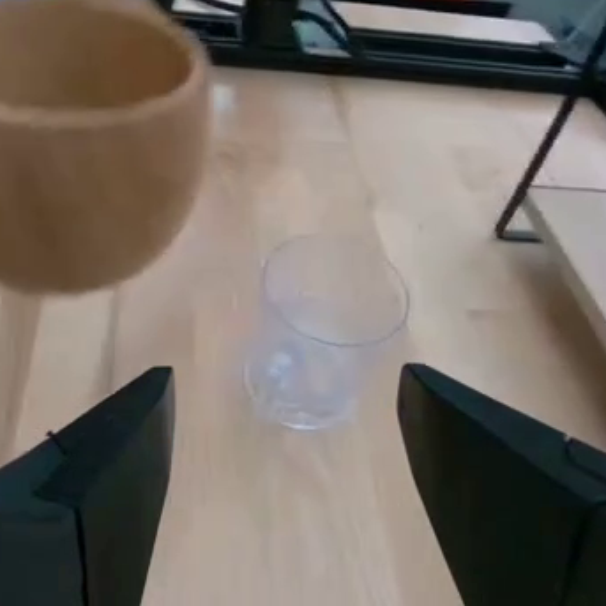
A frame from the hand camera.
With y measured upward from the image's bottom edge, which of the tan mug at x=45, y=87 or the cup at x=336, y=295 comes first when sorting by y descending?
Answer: The tan mug
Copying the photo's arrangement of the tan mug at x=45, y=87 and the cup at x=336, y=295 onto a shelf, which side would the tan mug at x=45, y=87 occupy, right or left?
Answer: Left
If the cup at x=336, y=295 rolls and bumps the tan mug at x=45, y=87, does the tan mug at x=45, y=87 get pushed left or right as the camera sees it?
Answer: Left
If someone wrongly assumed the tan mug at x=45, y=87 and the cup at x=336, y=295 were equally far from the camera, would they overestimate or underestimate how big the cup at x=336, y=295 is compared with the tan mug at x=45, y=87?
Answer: Underestimate
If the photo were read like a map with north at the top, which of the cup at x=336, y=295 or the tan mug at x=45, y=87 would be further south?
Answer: The cup
